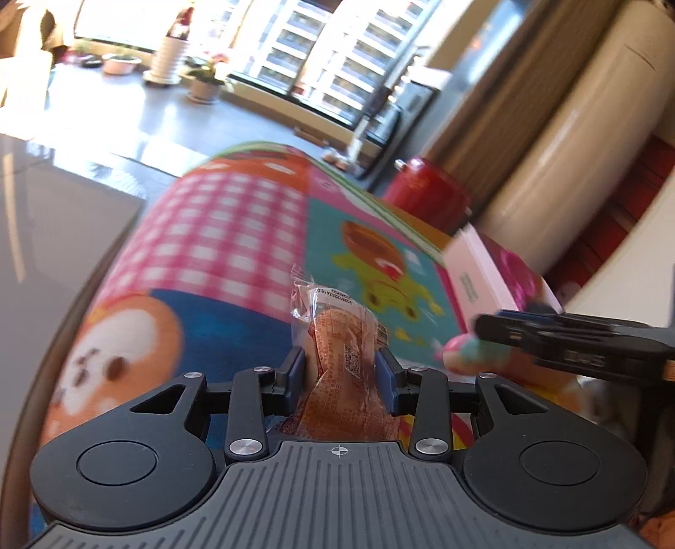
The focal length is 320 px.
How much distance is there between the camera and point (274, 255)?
261mm

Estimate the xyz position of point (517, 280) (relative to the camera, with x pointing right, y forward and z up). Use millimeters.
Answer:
(253, 400, -4)

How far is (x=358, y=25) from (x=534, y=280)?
270.0cm

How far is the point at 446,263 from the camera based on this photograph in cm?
43.0

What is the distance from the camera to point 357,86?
244.9 cm

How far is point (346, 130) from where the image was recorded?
2.498 metres

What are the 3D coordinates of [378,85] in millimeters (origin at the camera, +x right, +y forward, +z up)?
(335, 2333, 1638)

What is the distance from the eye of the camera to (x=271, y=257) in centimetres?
25.7

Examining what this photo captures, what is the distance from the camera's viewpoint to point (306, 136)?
238.2 cm

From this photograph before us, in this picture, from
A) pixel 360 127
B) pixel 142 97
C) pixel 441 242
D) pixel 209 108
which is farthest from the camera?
pixel 360 127

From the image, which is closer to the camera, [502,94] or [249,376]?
[249,376]

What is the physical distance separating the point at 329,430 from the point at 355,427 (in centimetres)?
1.1

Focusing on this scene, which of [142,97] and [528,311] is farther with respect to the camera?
[142,97]

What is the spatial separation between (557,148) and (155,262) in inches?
44.57

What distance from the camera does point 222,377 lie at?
0.528ft

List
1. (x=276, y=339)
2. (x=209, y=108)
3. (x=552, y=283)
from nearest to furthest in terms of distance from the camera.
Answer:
(x=276, y=339) → (x=552, y=283) → (x=209, y=108)

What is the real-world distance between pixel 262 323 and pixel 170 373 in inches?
2.86

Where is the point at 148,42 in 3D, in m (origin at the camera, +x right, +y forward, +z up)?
(-1.743, 1.871, 2.145)

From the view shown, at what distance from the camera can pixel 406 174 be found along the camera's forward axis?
0.953 m

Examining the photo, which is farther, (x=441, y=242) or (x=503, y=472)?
(x=441, y=242)

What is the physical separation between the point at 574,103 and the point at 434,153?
58.8cm

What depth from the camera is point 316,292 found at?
0.144 metres

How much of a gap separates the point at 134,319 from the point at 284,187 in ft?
0.788
